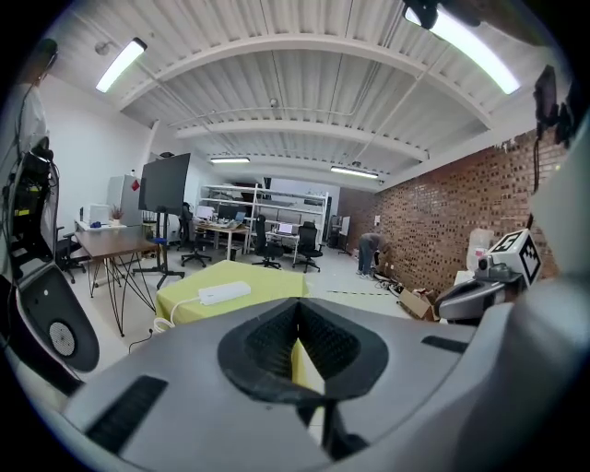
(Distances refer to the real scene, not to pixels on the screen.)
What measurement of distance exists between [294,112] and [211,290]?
8.590 feet

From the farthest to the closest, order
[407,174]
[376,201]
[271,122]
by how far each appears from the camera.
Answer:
[376,201]
[407,174]
[271,122]

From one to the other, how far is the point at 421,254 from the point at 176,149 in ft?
18.623

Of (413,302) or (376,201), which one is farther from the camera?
(376,201)

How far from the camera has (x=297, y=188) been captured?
5.648 meters

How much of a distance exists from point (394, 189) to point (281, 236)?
3197 mm

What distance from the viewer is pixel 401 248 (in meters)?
2.648

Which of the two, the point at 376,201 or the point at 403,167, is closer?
the point at 403,167

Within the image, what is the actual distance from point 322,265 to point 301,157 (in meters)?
3.002

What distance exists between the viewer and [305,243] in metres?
3.341

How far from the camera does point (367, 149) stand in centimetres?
256.4

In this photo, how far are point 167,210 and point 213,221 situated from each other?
2027mm

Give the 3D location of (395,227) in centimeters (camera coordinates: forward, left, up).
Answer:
(297.0, -244.0, 14.2)

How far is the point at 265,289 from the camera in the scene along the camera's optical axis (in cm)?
64.7

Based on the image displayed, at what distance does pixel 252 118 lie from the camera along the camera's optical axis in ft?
6.734

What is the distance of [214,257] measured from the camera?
2.868 m

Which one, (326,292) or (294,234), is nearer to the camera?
(326,292)

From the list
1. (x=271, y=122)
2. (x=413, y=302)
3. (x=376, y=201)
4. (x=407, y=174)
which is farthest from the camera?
(x=376, y=201)

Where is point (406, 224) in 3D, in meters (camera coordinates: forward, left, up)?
(2.600, -2.429, 0.189)

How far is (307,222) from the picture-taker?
3.399 metres

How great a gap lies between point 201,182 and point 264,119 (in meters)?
2.849

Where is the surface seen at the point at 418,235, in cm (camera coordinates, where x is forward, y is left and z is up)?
(216.9, -237.1, -4.8)

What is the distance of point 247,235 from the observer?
3.566 m
